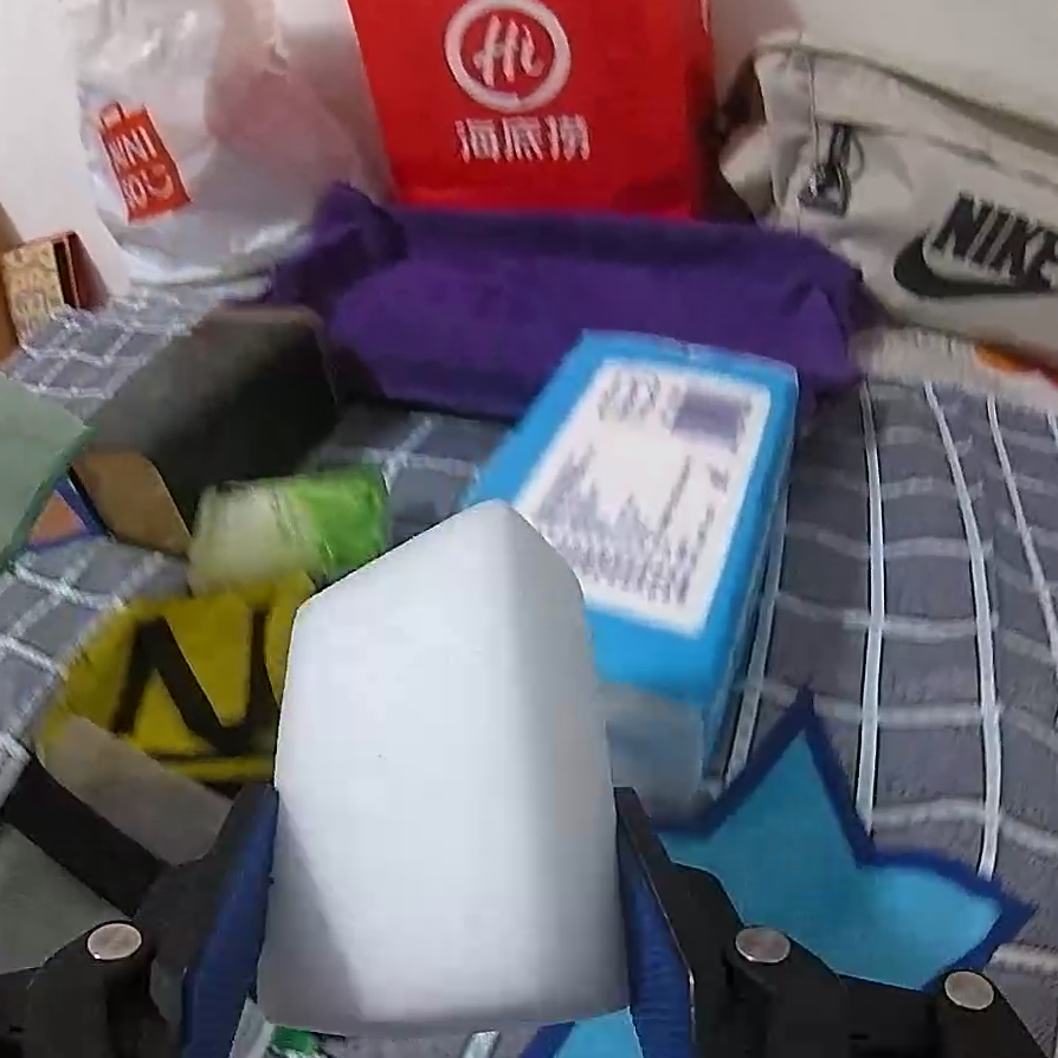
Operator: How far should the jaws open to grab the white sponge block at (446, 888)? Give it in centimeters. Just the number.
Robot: 5.1
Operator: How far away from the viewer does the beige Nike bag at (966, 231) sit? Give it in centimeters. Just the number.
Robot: 29.7
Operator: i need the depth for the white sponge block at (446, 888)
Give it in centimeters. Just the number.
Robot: 8.7
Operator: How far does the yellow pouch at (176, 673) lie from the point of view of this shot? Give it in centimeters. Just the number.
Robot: 23.7
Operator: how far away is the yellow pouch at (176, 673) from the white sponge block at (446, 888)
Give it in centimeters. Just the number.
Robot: 17.6
